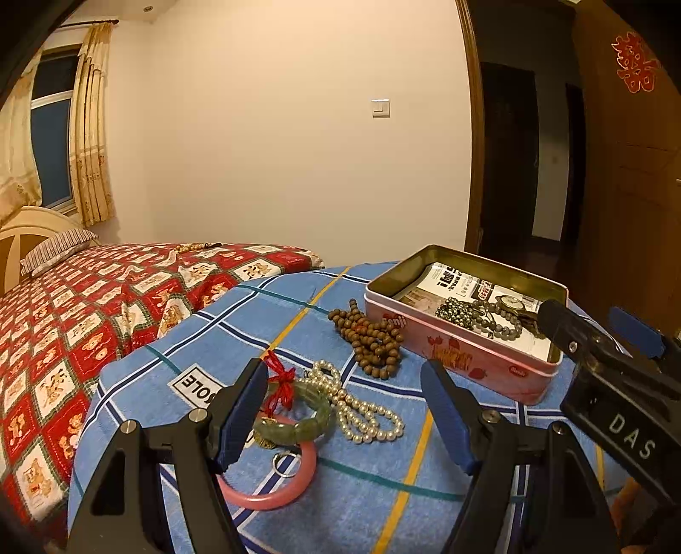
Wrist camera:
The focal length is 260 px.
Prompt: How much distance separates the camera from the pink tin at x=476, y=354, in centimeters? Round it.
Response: 18 centimeters.

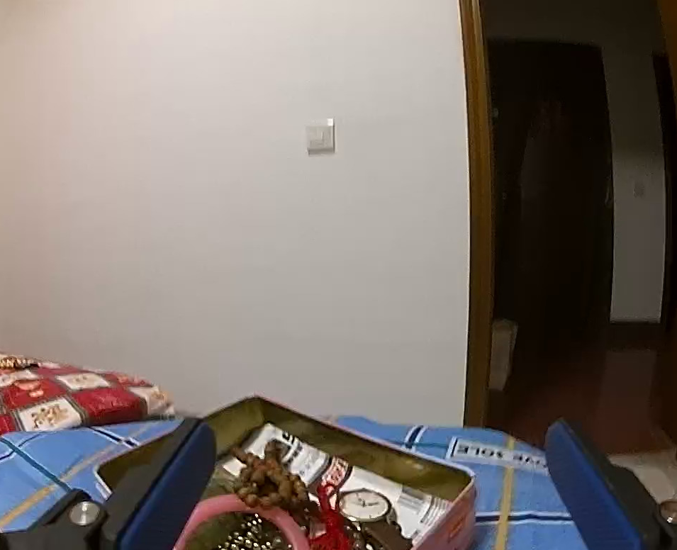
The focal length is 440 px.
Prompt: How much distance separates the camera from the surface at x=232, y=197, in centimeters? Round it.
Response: 134 centimeters.

